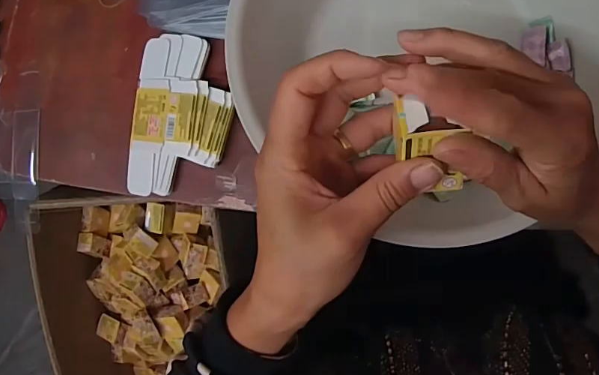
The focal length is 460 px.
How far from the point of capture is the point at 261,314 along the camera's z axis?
25.4 centimetres

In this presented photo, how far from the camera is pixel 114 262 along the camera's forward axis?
2.535 ft

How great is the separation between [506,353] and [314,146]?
168mm

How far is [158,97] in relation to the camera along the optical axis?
438mm

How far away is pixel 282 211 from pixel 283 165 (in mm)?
23

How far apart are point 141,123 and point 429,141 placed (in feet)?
1.069

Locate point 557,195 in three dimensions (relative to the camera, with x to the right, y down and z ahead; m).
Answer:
(0.130, 0.007, 0.208)

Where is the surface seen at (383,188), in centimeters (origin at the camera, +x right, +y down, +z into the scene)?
(4.1, 0.1, 22.2)

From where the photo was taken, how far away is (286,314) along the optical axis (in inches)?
9.73

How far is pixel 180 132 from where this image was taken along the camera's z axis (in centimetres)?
43.2

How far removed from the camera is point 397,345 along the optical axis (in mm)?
285

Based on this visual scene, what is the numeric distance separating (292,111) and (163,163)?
0.858ft

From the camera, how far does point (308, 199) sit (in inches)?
8.79

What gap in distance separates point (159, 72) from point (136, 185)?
11.4 centimetres

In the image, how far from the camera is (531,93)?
193 mm

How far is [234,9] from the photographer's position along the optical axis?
0.335 m

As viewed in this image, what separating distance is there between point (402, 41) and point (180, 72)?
0.910 ft

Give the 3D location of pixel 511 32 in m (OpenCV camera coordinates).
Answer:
(0.204, -0.151, 0.397)
